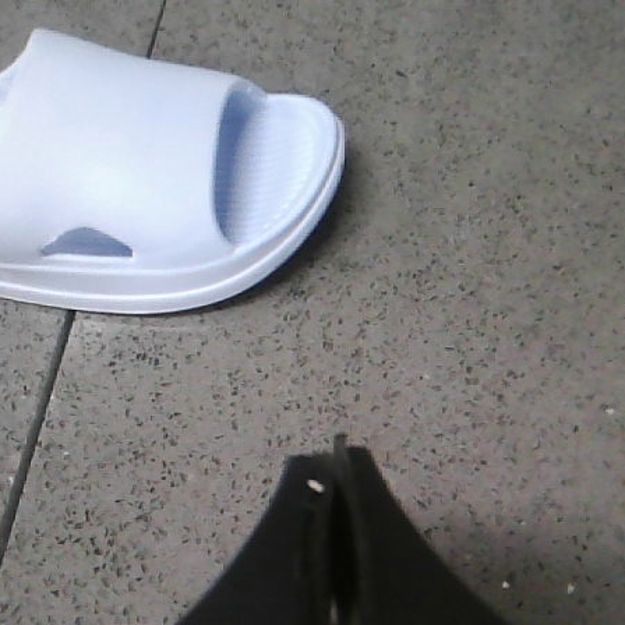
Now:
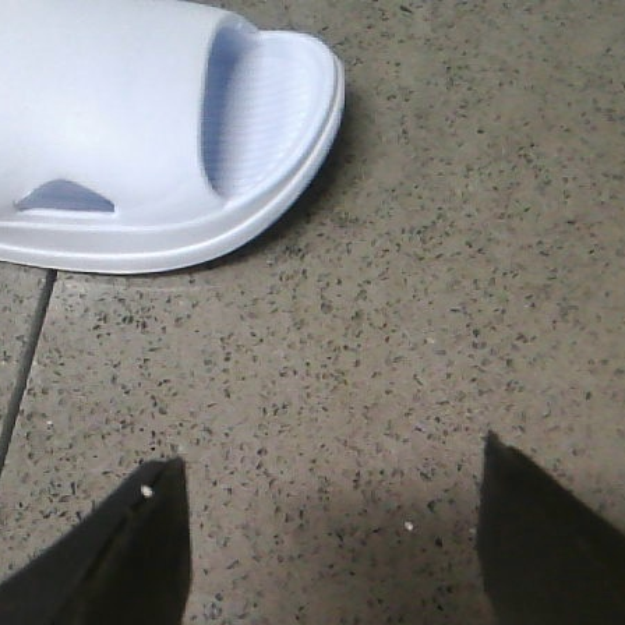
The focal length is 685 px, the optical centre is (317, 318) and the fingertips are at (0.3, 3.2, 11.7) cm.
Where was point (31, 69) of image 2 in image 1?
[60, 128]
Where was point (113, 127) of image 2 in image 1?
[133, 180]
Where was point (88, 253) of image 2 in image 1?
[105, 294]
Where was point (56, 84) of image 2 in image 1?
[82, 142]
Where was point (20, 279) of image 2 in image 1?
[40, 319]
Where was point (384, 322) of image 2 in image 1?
[382, 359]
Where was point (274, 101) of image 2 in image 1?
[280, 156]
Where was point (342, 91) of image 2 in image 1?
[343, 148]
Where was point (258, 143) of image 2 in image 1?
[266, 195]
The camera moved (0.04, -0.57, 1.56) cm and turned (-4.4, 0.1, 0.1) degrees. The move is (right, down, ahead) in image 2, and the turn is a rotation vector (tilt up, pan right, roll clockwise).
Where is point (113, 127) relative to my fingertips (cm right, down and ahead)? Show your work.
Same point in image 1: (133, 180)
Lens distortion: small
Without the rotation = (133, 180) rotated by (4.4, -0.1, -0.1) degrees = (128, 125)
Parallax in x = 128 - 113 = 15 px
Pixels from centre = 128 - 317 = -189 px
Depth = (focal length * move right - pixels from centre * move ahead) / parallax = (685 * 0.04 - (-189) * 1.56) / 15 = (27.4 - (-294.84)) / 15 = 322.24 / 15 = 21.5 cm
Right of the camera = (x - centre x) * depth / focal length = (113 - 317) * 21.5 / 685 = -6.4 cm
Down from the camera = (y - centre y) * depth / focal length = (127 - 318) * 21.5 / 685 = -6.0 cm
From the fingertips = (right, down, depth) - fingertips = (-6.4, -6.0, 21.5) - (0.3, 3.2, 11.7) = (-6.7, -9.2, 9.8) cm
Between the fingers? no
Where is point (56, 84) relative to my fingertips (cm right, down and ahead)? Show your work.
Same point in image 1: (82, 142)
Lens distortion: small
Without the rotation = (82, 142) rotated by (4.4, -0.1, -0.1) degrees = (75, 85)
Parallax in x = 75 - 56 = 19 px
Pixels from centre = 75 - 317 = -242 px
Depth = (focal length * move right - pixels from centre * move ahead) / parallax = (685 * 0.04 - (-242) * 1.56) / 19 = (27.4 - (-377.52)) / 19 = 404.92 / 19 = 21.3 cm
Right of the camera = (x - centre x) * depth / focal length = (56 - 317) * 21.3 / 685 = -8.1 cm
Down from the camera = (y - centre y) * depth / focal length = (84 - 318) * 21.3 / 685 = -7.3 cm
From the fingertips = (right, down, depth) - fingertips = (-8.1, -7.3, 21.3) - (0.3, 3.2, 11.7) = (-8.4, -10.5, 9.6) cm
Between the fingers? no
